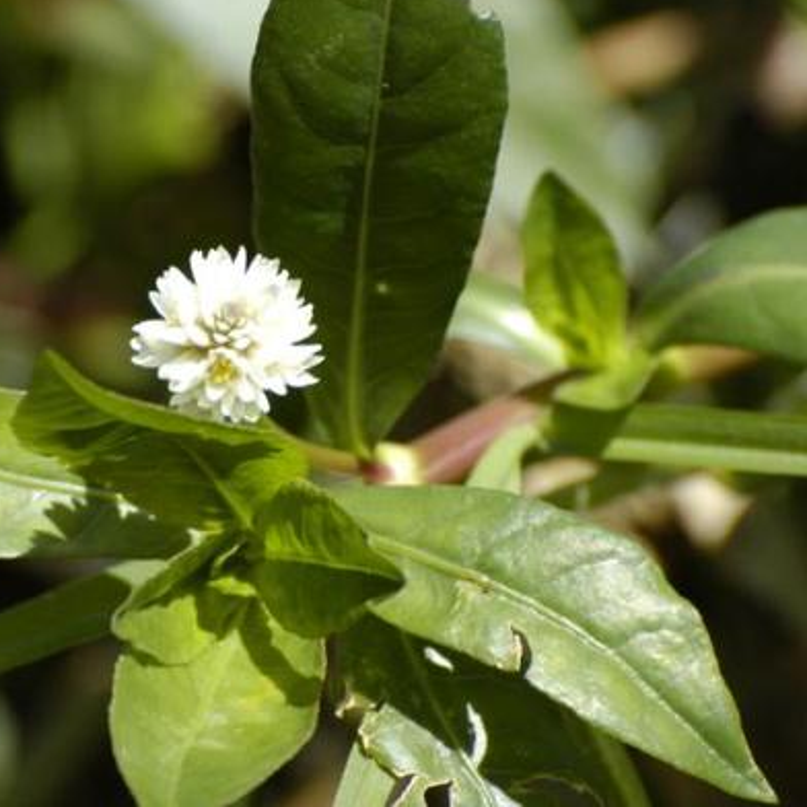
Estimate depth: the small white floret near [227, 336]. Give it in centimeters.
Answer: About 24.5 cm.
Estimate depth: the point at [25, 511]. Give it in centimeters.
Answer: About 25.2 cm.
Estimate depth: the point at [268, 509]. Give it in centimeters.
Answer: About 24.9 cm.
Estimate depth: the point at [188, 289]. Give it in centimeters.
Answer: About 24.6 cm.
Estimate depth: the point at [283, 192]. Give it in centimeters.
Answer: About 25.9 cm.
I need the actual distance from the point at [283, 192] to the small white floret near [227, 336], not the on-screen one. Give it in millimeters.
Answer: I'd say 19 mm.
